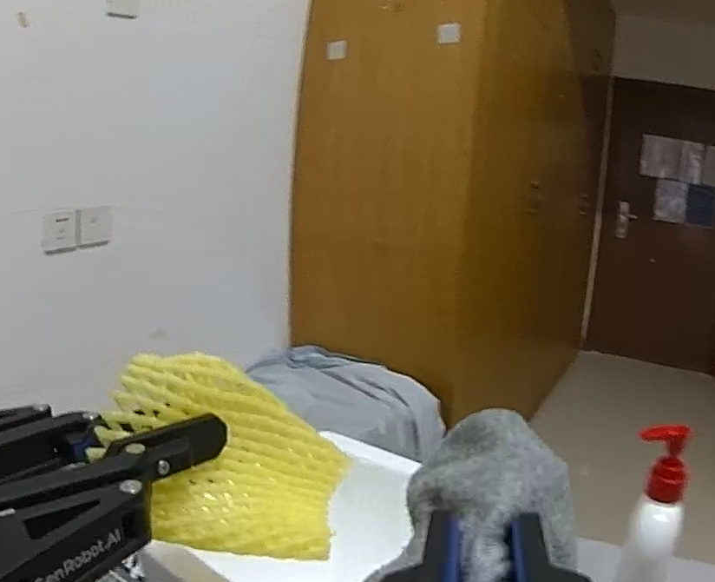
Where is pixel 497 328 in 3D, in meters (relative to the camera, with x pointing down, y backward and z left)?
(0.128, -1.801, -0.485)

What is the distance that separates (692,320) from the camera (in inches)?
126.62

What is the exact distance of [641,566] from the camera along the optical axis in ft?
0.944

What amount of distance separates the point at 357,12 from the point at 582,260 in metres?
2.354

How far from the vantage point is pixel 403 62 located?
1.434m

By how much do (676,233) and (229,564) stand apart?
12.288 ft

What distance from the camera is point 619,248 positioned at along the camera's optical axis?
3452 mm

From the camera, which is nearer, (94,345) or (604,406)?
(94,345)

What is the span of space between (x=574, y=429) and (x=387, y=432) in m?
1.475

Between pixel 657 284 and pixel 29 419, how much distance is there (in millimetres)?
3859

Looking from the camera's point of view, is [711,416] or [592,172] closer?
[711,416]

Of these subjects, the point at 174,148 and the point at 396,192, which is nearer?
the point at 174,148

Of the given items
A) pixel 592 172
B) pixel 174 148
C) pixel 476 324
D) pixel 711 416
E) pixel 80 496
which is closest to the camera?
pixel 80 496

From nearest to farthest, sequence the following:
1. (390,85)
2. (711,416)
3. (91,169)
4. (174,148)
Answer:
(91,169) < (174,148) < (390,85) < (711,416)

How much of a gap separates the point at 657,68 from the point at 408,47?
273.4 centimetres

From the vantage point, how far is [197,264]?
4.615 feet

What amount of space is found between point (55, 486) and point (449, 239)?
4.447 feet

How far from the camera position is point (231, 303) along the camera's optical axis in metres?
1.531

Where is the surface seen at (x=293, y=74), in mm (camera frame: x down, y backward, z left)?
(-688, -1594, 229)

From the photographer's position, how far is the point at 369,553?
14.08 inches

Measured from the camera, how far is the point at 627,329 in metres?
3.482

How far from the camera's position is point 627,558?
0.298 meters

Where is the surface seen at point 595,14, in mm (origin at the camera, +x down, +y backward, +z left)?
(-1678, -2578, -1240)
